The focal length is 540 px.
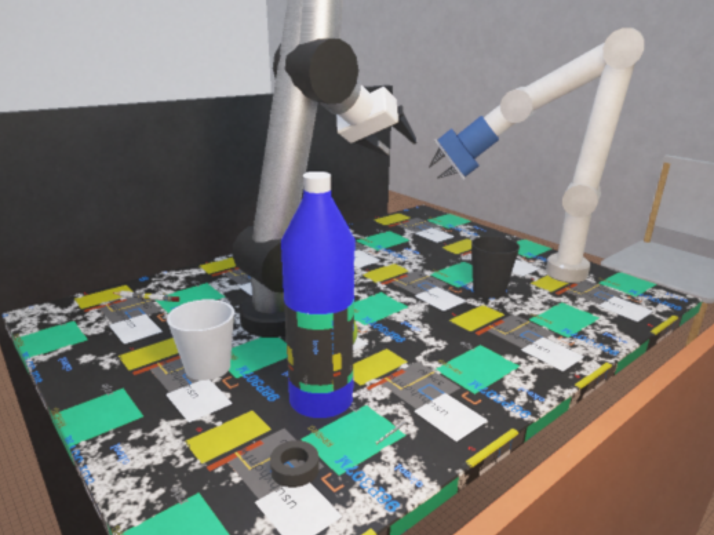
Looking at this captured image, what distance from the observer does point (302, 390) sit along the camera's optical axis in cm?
69.6

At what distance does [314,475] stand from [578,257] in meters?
0.733

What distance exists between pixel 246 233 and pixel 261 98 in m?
0.550

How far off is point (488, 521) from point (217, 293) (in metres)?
0.736

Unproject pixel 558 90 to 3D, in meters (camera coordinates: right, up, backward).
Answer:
(0.379, 0.332, -1.024)

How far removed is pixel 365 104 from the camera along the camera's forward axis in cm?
85.7

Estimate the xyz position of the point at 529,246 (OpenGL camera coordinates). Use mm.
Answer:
(408, 50, -1277)

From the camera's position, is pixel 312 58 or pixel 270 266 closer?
pixel 312 58

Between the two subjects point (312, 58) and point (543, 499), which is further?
point (312, 58)

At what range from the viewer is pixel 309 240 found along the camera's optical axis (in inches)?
24.18

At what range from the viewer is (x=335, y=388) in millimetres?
694

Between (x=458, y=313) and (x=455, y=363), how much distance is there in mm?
161

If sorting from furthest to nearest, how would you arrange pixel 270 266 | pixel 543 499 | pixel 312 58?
pixel 270 266 > pixel 312 58 > pixel 543 499

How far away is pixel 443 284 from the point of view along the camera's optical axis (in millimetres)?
1079

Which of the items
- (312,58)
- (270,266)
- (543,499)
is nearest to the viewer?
(543,499)

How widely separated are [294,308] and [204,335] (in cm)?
16.3

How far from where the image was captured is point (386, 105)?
0.865 m

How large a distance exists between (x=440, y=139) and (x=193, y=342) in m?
0.680

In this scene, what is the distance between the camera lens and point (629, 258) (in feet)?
7.446

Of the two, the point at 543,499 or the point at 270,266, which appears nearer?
the point at 543,499

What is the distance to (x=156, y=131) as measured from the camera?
1.178m

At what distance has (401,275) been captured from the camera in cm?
111.9

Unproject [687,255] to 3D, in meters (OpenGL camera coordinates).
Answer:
(1.417, 0.050, -2.306)
